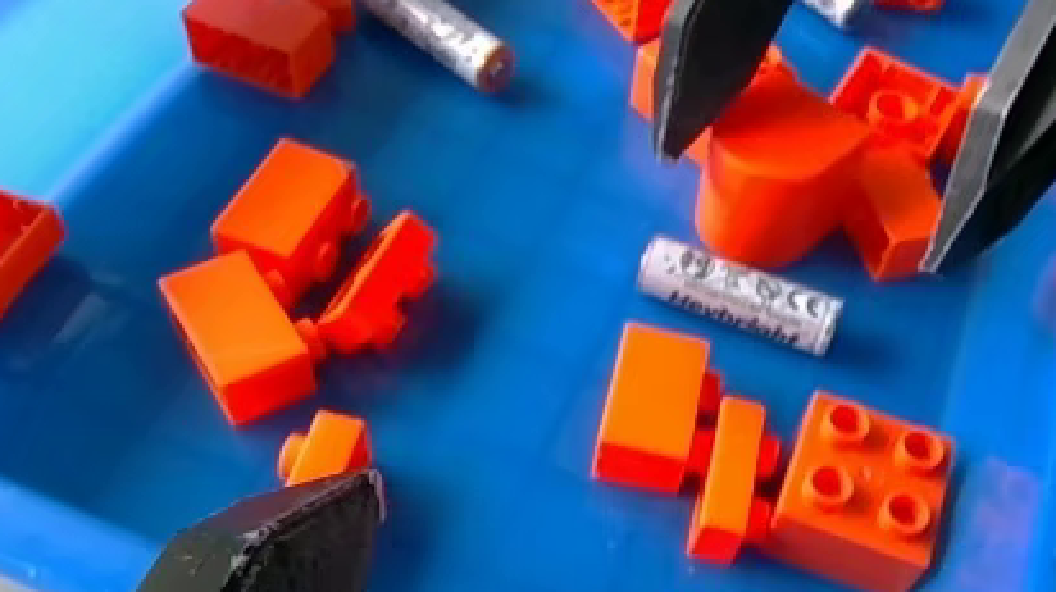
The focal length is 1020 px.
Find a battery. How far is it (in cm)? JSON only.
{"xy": [685, 278], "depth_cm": 21.5}
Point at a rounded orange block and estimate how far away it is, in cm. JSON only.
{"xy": [783, 157], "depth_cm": 21.5}
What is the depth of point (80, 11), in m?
0.205
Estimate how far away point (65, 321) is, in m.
0.200
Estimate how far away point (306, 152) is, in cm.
21.3
